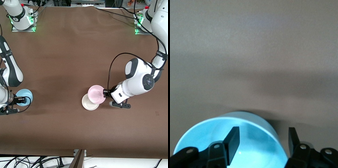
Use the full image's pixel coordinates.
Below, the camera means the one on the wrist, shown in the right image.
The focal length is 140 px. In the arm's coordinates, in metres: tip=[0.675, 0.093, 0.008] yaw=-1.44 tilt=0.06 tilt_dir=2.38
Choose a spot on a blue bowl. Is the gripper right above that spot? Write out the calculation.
Blue bowl: at (202, 140)
Where the gripper would land: (265, 130)
Offset right in the picture ≈ -0.072 m
Offset up in the picture ≈ -0.004 m
Picture right, in the arm's axes = (cos(yaw), sin(yaw)) = (cos(-1.44), sin(-1.44)) = (0.130, -0.991)
Picture up, in the arm's axes = (-sin(yaw), cos(yaw)) = (0.991, 0.130)
Move = offset right × picture right + offset up × picture up = -0.072 × (0.130, -0.991) + (-0.004) × (0.991, 0.130) = (-0.013, 0.071) m
Goal = tip + move = (0.675, 0.093) + (-0.013, 0.071) = (0.662, 0.164) m
Distance to move = √((-0.013)² + 0.071²) = 0.072 m
Lined up (within 0.02 m)? 0.072 ≥ 0.02, so no
